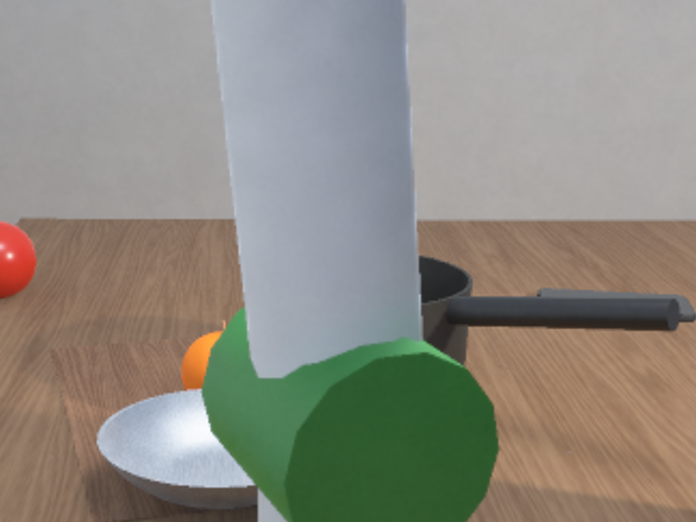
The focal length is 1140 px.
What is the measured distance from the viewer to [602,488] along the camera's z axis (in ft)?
2.491

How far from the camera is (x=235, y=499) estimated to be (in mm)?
674

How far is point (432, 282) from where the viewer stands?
959mm

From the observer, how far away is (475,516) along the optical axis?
71.5 centimetres

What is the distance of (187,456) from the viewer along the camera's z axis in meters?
0.777
